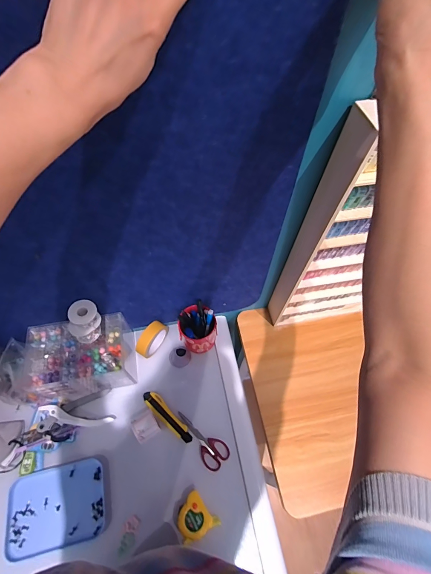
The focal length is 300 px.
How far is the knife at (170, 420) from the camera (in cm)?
72.4
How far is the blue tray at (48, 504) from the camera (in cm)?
63.0
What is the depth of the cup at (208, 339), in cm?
77.6
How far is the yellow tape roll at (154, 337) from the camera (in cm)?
78.1
